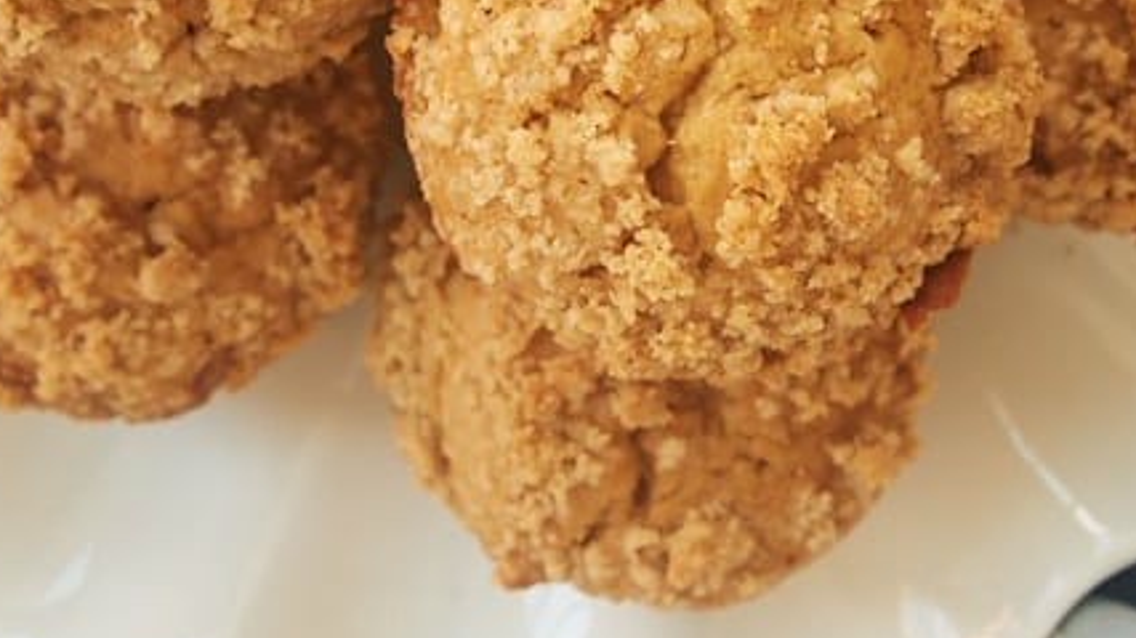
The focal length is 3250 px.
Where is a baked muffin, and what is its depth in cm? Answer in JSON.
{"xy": [714, 70], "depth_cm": 38.1}
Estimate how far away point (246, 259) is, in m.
0.436
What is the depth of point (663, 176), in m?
0.382
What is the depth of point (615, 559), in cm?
43.0
